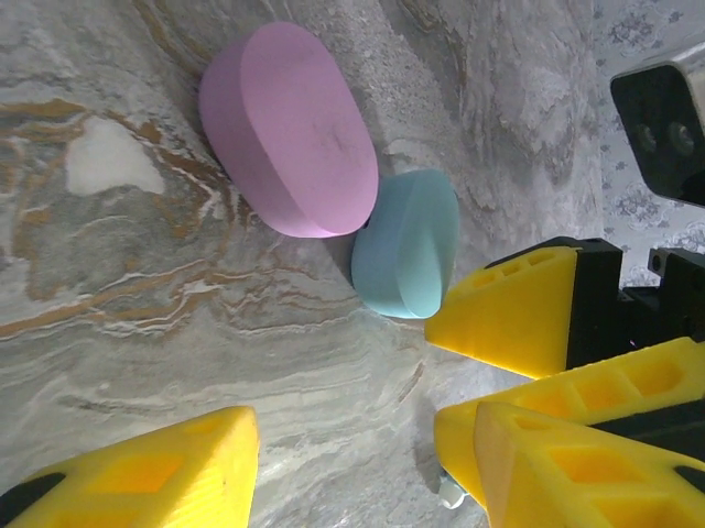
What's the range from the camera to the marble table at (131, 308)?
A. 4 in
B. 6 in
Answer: A
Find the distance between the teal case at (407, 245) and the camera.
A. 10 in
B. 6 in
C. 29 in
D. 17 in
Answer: B
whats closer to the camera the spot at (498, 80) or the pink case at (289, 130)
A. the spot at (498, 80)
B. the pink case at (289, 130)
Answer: B
